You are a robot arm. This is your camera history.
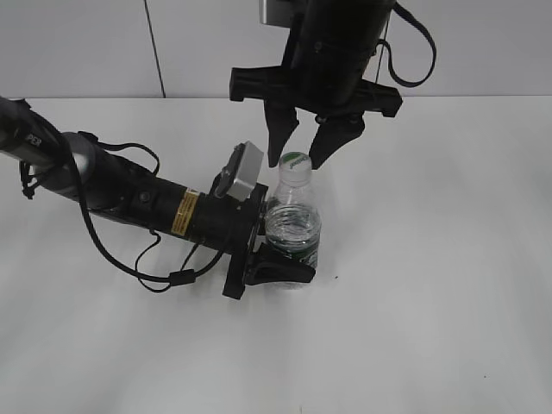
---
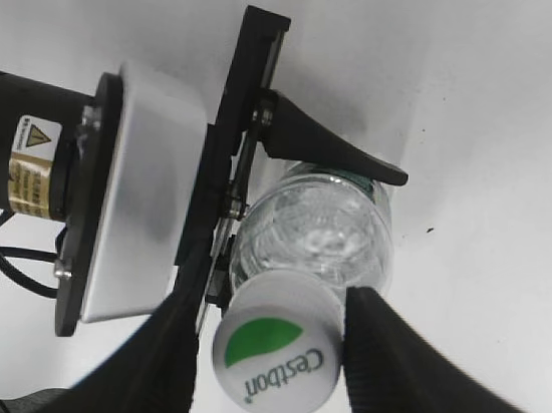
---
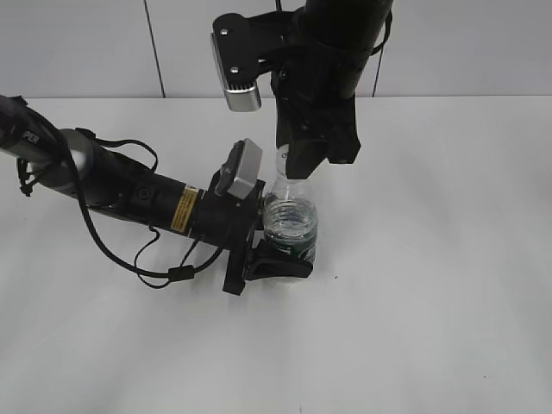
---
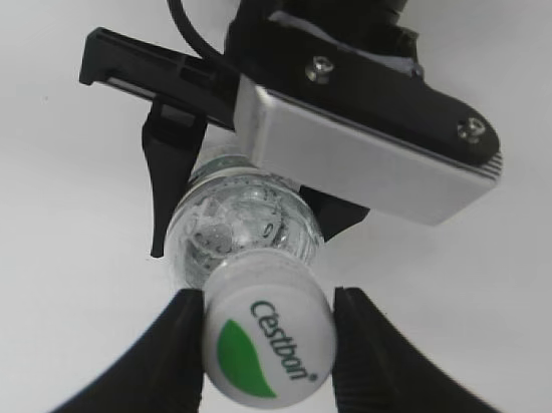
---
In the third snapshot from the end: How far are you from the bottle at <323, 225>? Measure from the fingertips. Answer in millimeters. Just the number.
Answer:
57
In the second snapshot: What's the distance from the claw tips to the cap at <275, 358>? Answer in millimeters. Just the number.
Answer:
13
